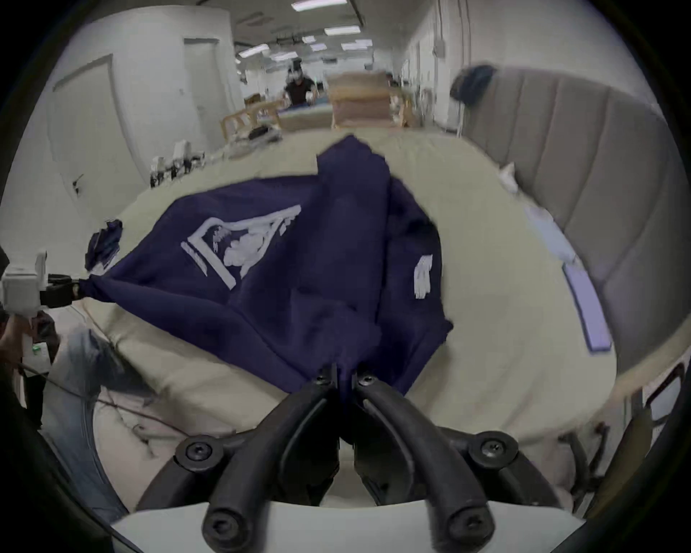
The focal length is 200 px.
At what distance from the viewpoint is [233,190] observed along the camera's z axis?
1.197ft

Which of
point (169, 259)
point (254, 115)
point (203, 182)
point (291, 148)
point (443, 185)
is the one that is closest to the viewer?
point (169, 259)

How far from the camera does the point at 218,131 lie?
2.289 meters

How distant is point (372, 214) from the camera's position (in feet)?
0.863

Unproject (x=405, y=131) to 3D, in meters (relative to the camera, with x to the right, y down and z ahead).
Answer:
(0.272, -0.657, 0.750)

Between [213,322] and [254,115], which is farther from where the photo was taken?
[254,115]

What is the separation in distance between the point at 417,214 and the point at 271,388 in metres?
0.261

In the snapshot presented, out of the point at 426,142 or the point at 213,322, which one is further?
the point at 426,142

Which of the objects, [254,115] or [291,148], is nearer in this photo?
[291,148]

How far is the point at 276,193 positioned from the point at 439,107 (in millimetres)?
4122

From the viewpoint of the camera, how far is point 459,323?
19.2 cm

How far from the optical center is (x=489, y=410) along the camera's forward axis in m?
0.132

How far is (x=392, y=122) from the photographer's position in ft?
3.581

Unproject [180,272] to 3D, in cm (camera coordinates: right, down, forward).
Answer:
(-26.0, -0.7, 25.5)

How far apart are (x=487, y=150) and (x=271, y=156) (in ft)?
2.585

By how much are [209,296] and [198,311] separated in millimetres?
41

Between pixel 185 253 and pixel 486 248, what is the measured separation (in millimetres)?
478

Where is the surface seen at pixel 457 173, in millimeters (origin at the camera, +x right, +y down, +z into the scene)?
(284, -264, 427)

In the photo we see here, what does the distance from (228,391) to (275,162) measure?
1.984ft

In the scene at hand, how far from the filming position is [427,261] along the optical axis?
211 mm

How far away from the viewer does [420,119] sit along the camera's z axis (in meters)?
1.496

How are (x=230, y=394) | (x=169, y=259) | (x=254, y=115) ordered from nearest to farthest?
(x=230, y=394) → (x=169, y=259) → (x=254, y=115)

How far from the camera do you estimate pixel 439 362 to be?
17.0 cm
